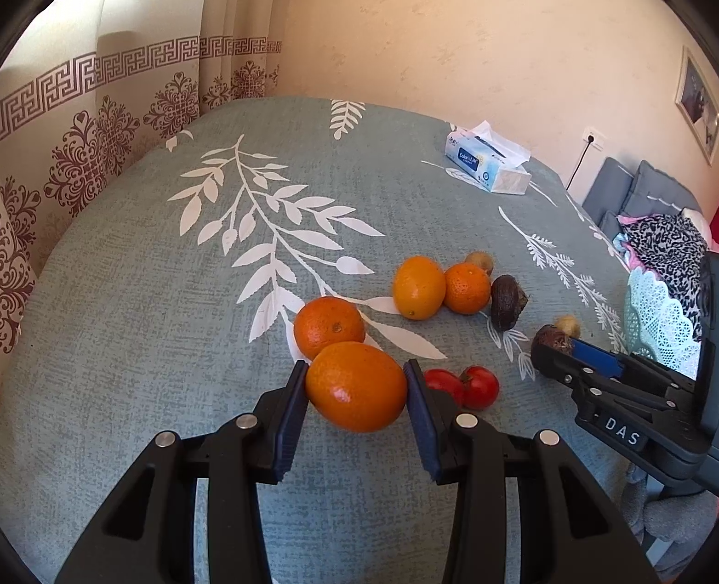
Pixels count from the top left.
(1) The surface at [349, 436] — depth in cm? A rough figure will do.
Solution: 13
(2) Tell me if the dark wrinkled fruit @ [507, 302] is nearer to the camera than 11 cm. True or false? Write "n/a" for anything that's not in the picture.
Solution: false
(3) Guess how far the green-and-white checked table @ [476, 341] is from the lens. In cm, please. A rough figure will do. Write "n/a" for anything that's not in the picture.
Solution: n/a
